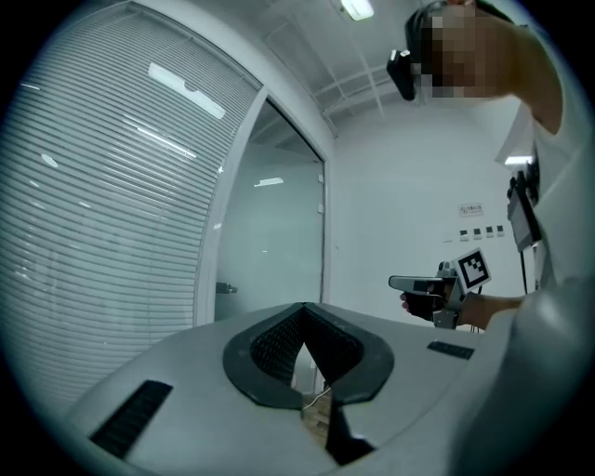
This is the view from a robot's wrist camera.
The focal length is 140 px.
Operator: Assess if the spot at pixel 415,244 is at a larger distance from the camera than the door seen at 274,251. Write 1 for yes and 0 for no.
Robot: 1
Operator: What is the direct line distance between the spot at pixel 296,258 and the door seen at 274,251?
Robot: around 188 millimetres
Operator: Where along the depth axis is the spot at pixel 223,140, counting from the camera?
Robot: around 468 millimetres
Operator: What's the range from the camera to the spot at pixel 296,258?
Robot: around 877 millimetres
Operator: Can you see whether the spot at pixel 239,203 or the spot at pixel 310,204 is farther from the camera?
Robot: the spot at pixel 310,204
Operator: how far the spot at pixel 223,140 from the spot at pixel 415,244
Robot: around 1434 millimetres
Operator: How far off is the spot at pixel 336,132 from whoever took this picture?
Robot: around 1648 millimetres
